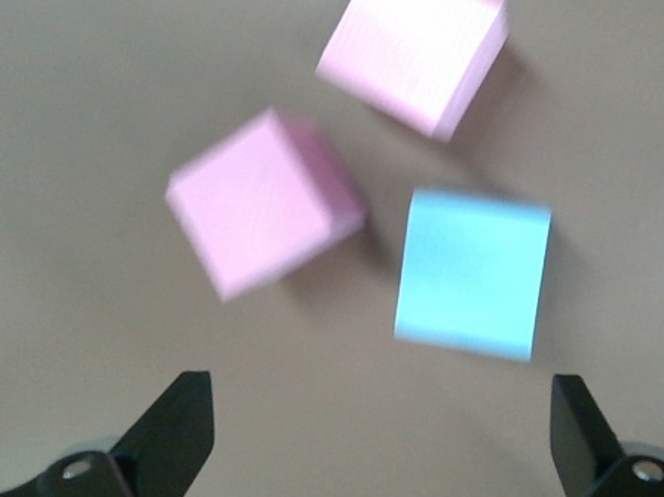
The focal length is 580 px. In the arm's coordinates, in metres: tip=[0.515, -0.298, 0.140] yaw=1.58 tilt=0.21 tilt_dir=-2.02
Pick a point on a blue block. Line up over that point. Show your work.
Blue block: at (471, 270)
Going straight down, the gripper lands at: (430, 334)
Offset right in the image: about 0.018 m
Offset up in the image: about 0.028 m
Image right, in the arm's axes = (cos(yaw), sin(yaw)) = (cos(1.58), sin(1.58)) = (-0.009, 1.000)
Image up, in the arm's axes = (-sin(yaw), cos(yaw)) = (-1.000, -0.009)
Move = offset right * image right + offset up * image up = 0.018 * (-0.009, 1.000) + 0.028 * (-1.000, -0.009) = (-0.028, 0.018) m
Target = tip + move = (0.515, -0.298) + (-0.028, 0.018) = (0.487, -0.280) m
Length of the move = sqrt((-0.028)^2 + 0.018^2) = 0.033 m
Lined up before the move (within 0.02 m)? 0.033 >= 0.02, so no
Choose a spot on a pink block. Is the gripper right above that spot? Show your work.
Pink block: at (260, 202)
Going straight down, the gripper lands at: (430, 334)
Offset right in the image: about -0.077 m
Offset up in the image: about 0.058 m
Image right, in the arm's axes = (cos(yaw), sin(yaw)) = (cos(1.58), sin(1.58)) = (-0.009, 1.000)
Image up, in the arm's axes = (-sin(yaw), cos(yaw)) = (-1.000, -0.009)
Move = offset right * image right + offset up * image up = -0.077 * (-0.009, 1.000) + 0.058 * (-1.000, -0.009) = (-0.057, -0.078) m
Target = tip + move = (0.515, -0.298) + (-0.057, -0.078) = (0.458, -0.376) m
Length of the move = sqrt((-0.057)^2 + (-0.078)^2) = 0.097 m
Lined up (within 0.02 m)? 0.097 >= 0.02, so no
